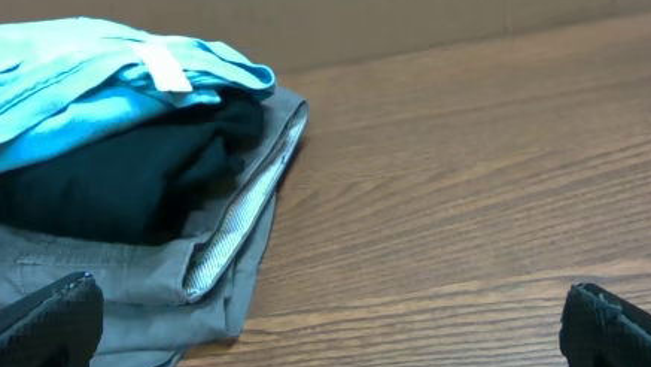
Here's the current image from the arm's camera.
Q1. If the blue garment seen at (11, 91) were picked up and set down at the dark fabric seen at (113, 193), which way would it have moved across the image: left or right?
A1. right

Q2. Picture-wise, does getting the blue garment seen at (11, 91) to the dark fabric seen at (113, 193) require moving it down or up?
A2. down

